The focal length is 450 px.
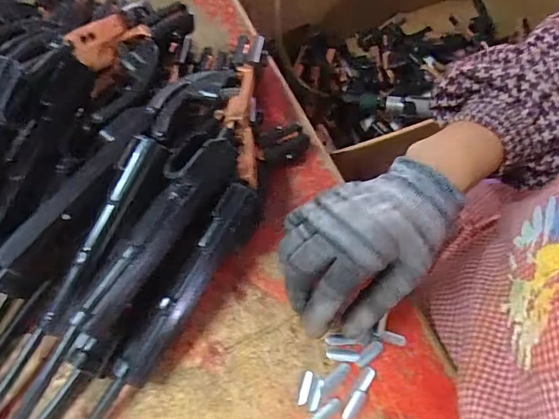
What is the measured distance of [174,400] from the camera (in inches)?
12.42

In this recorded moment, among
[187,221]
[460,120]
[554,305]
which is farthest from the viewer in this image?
[460,120]

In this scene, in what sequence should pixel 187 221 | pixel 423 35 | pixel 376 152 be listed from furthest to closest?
pixel 423 35 → pixel 376 152 → pixel 187 221

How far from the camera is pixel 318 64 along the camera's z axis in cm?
74.8

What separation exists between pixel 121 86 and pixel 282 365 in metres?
0.259

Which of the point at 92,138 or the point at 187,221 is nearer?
the point at 187,221

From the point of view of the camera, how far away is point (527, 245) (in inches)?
10.55

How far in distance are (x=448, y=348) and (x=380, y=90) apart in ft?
1.762

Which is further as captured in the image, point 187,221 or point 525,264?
point 187,221

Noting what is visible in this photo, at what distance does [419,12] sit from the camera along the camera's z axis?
83.1 cm

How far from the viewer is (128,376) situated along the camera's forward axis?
30.3cm

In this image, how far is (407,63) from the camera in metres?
0.771

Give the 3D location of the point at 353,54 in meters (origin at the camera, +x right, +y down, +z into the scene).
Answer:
(0.130, -0.272, 0.784)

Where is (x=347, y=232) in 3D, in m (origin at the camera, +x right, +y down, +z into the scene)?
(0.041, 0.014, 0.271)

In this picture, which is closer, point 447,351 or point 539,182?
point 447,351

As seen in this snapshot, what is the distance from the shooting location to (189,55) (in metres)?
0.413

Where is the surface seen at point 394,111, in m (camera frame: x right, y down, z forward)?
(0.178, -0.152, 0.691)

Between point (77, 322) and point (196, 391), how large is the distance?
0.097m

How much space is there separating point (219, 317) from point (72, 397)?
11.7 centimetres

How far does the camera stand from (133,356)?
0.306m

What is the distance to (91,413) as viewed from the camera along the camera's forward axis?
31.4 centimetres

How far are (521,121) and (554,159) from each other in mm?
44

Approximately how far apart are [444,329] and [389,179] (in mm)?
126
